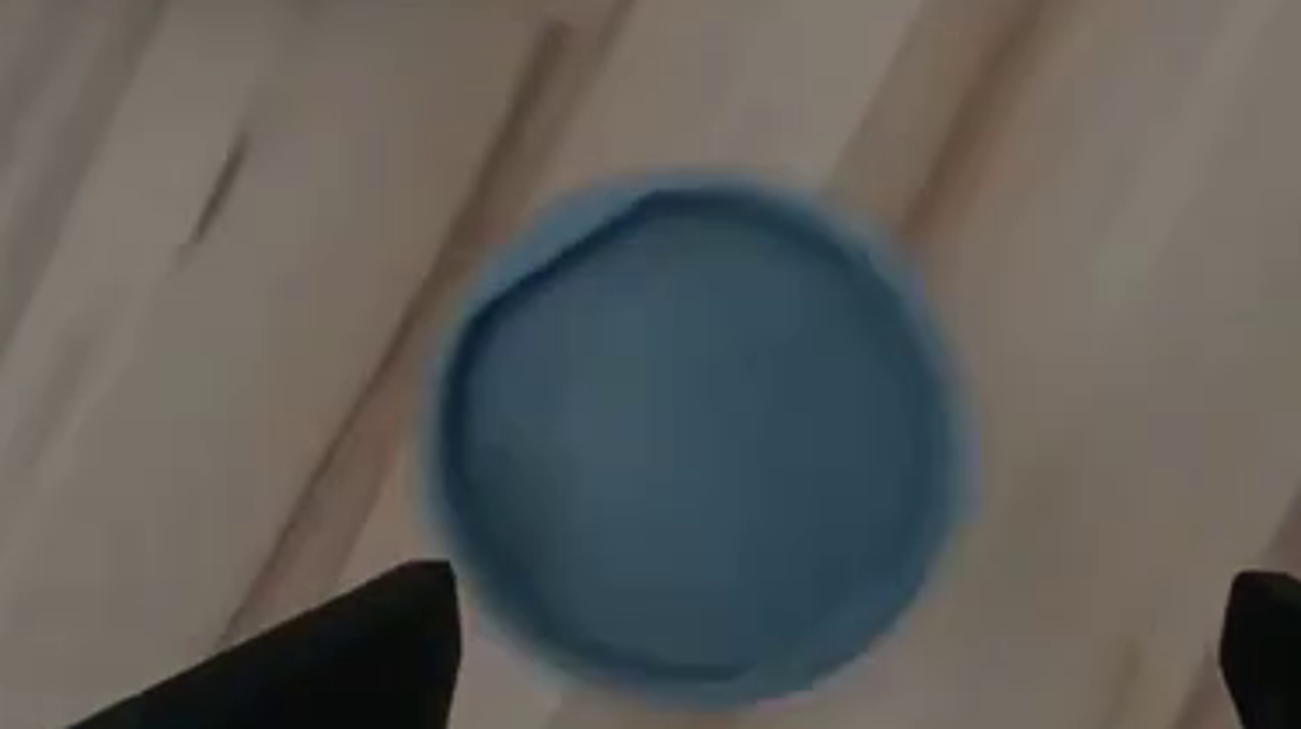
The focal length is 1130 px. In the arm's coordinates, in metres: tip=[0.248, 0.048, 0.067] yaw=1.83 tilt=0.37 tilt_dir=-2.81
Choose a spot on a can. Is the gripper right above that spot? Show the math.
Can: pixel (699, 434)
Going straight down, the gripper lands at: (857, 601)
Gap right in the picture ~ -0.019 m
Gap up in the picture ~ 0.019 m
Picture right, in the arm's axes = (cos(yaw), sin(yaw)) = (cos(1.83), sin(1.83)) = (-0.256, 0.967)
Picture up, in the arm's axes = (-sin(yaw), cos(yaw)) = (-0.967, -0.256)
Move = gap right * picture right + gap up * picture up = -0.019 * (-0.256, 0.967) + 0.019 * (-0.967, -0.256) = (-0.014, -0.023) m
Target = tip + move = (0.248, 0.048) + (-0.014, -0.023) = (0.234, 0.025) m
Distance to move = sqrt((-0.014)**2 + (-0.023)**2) = 0.027 m
Lined up (within 0.02 m)? 0.027 >= 0.02, so no
